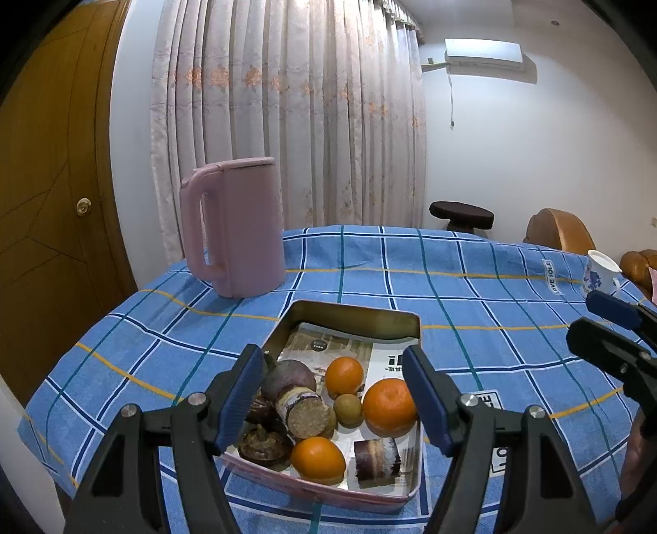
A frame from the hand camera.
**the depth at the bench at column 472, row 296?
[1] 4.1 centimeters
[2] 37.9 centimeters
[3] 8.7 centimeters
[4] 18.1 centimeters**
2

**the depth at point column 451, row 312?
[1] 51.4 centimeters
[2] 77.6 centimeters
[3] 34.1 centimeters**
3

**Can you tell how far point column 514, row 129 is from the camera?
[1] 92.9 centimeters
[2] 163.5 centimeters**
2

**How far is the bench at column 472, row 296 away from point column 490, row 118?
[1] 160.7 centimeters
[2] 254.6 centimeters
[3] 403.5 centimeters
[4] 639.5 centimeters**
2

